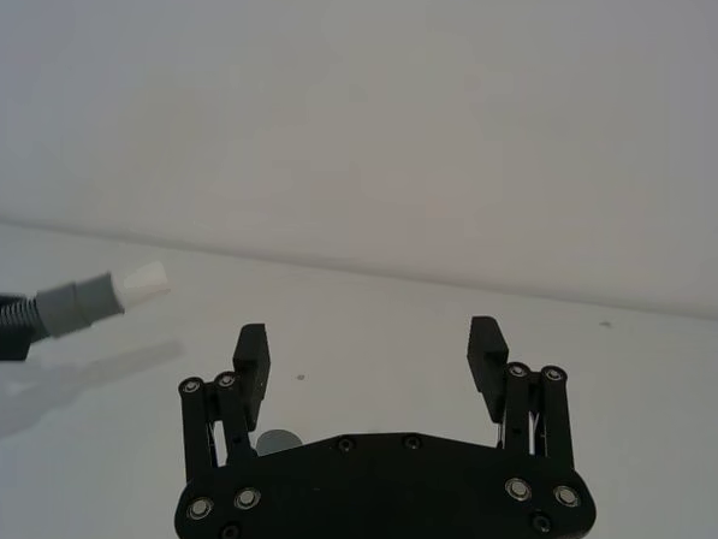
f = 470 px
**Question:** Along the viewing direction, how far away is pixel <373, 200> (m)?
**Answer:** It's 0.448 m away.

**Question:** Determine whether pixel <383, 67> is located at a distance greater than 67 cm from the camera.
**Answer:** Nope.

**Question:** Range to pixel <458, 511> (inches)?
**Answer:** About 3.8 in from the camera.

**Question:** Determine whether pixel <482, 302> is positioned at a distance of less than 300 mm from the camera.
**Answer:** Nope.

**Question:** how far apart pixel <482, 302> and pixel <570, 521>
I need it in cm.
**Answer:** About 35.6 cm apart.

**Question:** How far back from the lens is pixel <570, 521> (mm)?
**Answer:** Around 95 mm.

